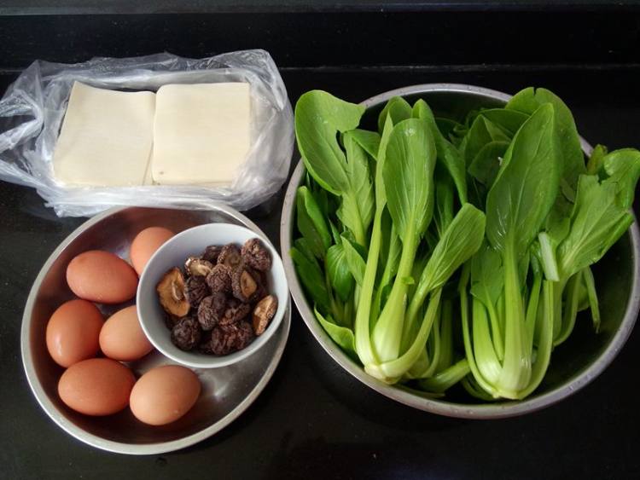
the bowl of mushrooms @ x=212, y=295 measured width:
0.115 m
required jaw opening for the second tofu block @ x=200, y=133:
0.089 m
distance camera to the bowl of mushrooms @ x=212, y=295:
0.575 m
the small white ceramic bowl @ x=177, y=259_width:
0.116 m
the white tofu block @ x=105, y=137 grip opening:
0.085 m
